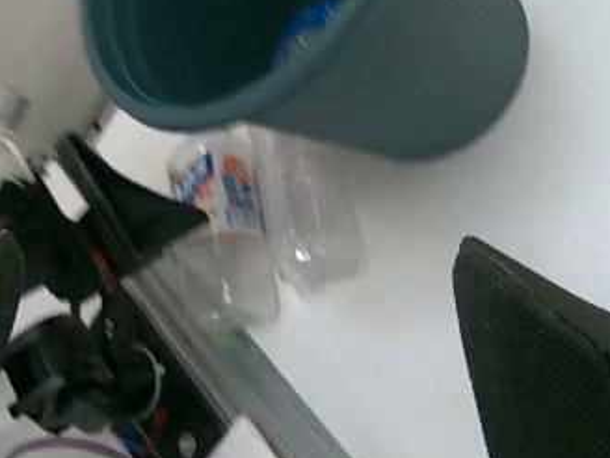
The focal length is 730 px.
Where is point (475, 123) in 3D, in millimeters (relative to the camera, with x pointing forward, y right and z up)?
(506, 117, 73)

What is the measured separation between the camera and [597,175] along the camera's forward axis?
0.48 m

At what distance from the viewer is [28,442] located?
2.548 feet

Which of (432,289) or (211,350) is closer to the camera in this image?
(432,289)

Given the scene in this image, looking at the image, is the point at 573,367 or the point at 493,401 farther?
the point at 493,401

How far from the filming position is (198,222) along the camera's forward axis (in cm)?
52.7

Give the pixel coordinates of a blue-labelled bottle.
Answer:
(304,36)

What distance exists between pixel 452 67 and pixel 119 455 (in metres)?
0.47

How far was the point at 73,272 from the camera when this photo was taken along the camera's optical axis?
49.6 cm

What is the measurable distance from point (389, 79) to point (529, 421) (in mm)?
292

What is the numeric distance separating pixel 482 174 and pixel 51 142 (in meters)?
0.55

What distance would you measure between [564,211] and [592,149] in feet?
0.14

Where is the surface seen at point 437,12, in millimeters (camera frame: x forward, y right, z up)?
(374, 69, 113)

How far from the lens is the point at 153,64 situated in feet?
1.44

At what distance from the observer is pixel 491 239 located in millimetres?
518

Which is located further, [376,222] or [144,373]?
[144,373]

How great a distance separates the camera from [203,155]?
60.8cm

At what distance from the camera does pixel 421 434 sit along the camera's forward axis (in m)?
0.53
